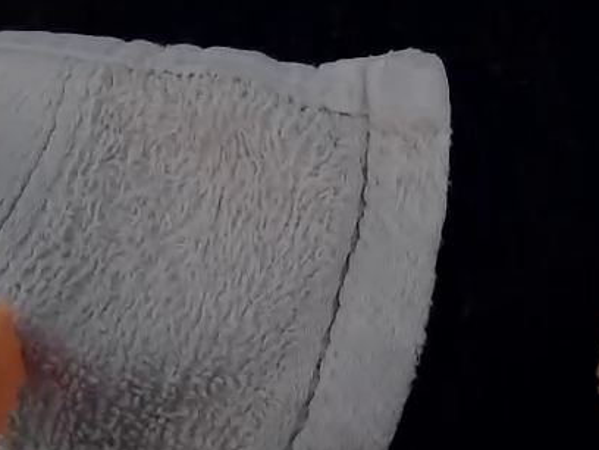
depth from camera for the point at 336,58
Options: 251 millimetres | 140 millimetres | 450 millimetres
140 millimetres
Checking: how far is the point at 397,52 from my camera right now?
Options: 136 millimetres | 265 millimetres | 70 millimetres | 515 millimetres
136 millimetres
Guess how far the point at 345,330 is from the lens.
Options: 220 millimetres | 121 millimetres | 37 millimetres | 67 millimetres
121 millimetres
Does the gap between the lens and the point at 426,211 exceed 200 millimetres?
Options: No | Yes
No
